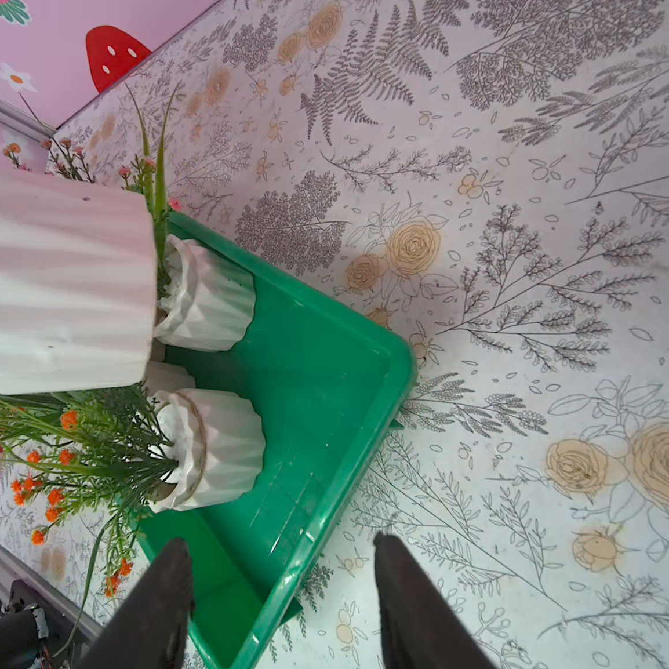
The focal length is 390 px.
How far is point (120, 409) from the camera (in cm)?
26.7
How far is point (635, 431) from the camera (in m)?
0.201
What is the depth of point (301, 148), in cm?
36.7
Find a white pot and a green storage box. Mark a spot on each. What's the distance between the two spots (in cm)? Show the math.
White pot: at (29, 252), depth: about 14.5 cm
Green storage box: at (323, 370), depth: about 31.7 cm
Gap in the image plane: about 13.9 cm
Depth gap = 31.7 - 14.5 = 17.2 cm
Distance = sqrt(gap in the image plane^2 + depth gap^2) = sqrt(13.9^2 + 17.2^2) = 22.1 cm
